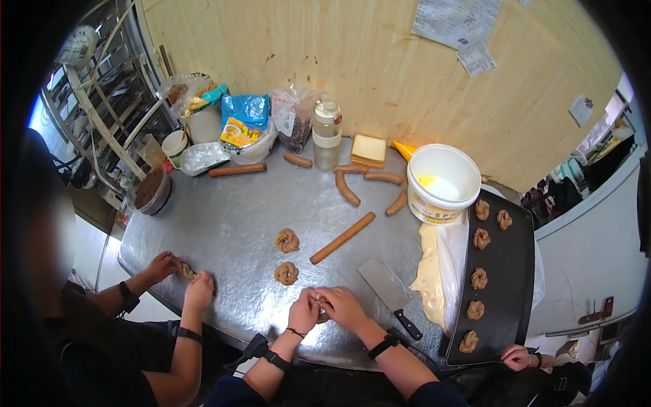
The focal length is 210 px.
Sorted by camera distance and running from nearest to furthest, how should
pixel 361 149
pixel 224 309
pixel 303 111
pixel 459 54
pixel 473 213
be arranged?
1. pixel 459 54
2. pixel 224 309
3. pixel 473 213
4. pixel 303 111
5. pixel 361 149

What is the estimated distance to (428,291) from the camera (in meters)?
0.55

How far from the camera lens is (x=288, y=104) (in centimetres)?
63.9

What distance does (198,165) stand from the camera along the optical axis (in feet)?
2.41

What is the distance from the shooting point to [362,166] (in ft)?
2.40

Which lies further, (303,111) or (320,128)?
(303,111)

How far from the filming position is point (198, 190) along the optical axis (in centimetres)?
67.4

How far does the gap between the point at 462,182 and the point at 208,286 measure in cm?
88.2

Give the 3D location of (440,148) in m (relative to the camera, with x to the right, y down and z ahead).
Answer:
(0.367, -0.198, 0.648)

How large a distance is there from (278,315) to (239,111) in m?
0.70

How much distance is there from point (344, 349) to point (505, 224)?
0.71 metres

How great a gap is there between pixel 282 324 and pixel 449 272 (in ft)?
1.69

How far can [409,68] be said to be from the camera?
0.49 m

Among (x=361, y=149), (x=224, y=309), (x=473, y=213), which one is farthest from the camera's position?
(x=361, y=149)

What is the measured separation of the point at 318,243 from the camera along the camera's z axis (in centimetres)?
61.3

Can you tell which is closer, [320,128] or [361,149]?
[320,128]

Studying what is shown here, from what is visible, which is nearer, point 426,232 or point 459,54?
point 459,54

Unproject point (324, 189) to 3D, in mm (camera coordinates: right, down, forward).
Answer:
(-39, -52, 696)

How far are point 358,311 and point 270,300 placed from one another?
255 millimetres

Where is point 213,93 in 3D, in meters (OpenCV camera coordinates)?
(-0.447, -0.405, 0.581)

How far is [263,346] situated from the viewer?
1.196 feet

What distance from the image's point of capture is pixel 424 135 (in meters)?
0.72

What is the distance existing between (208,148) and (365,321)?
33.18 inches
